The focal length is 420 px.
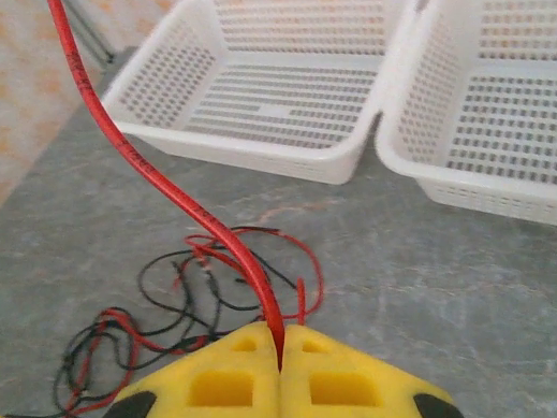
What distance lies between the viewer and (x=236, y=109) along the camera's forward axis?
58.2 cm

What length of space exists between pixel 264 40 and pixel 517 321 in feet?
1.566

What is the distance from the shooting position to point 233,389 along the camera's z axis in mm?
73

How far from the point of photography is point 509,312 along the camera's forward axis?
0.349 metres

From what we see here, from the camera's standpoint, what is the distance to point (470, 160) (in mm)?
422

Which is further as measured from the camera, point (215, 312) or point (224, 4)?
point (224, 4)

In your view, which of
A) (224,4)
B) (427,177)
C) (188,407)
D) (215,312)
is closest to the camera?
(188,407)

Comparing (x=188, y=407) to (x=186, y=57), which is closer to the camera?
(x=188, y=407)

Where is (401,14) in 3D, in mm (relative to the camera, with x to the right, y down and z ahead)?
(129, -204, 426)

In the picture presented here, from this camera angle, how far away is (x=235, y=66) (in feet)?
2.076

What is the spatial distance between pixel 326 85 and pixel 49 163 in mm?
458

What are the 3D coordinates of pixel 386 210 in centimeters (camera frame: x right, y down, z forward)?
(11.3, 0.1, 43.5)

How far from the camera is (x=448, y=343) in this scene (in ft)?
1.160

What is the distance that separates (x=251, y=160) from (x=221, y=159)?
2.34 inches

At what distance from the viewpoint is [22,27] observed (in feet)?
2.289

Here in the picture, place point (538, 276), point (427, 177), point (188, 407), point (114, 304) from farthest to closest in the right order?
1. point (114, 304)
2. point (538, 276)
3. point (427, 177)
4. point (188, 407)

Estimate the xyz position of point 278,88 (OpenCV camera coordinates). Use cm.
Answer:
(0.0, -16.7, 57.5)

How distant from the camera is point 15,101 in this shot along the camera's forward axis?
2.350 feet

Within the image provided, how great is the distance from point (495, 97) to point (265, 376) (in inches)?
18.80

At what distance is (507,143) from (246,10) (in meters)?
0.385

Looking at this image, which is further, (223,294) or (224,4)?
(224,4)

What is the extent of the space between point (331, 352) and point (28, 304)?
56.3cm

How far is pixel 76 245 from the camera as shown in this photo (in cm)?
55.6
